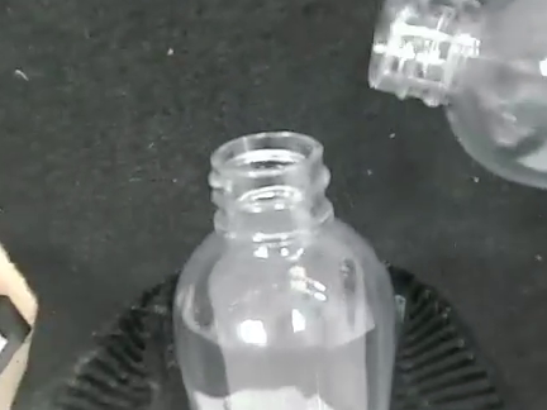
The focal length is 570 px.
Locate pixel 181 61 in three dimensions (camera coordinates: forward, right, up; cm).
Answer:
(13.0, -2.1, 3.2)

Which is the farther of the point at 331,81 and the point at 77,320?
the point at 77,320

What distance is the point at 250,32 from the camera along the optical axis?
12.6cm

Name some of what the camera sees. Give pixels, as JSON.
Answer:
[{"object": "clear topless bottle", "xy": [270, 300]}]

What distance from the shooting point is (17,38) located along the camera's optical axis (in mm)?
130

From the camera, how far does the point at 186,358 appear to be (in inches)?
4.41

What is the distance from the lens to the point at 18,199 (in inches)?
5.83

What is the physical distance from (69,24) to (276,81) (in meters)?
0.05

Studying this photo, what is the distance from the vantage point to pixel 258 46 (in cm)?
12.7

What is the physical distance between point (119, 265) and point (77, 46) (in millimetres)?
57

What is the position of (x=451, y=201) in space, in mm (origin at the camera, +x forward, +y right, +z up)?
(140, 44, 1)

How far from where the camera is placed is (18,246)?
155mm

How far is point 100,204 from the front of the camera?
14.7cm

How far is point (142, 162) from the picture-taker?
0.463 ft

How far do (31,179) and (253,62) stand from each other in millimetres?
64
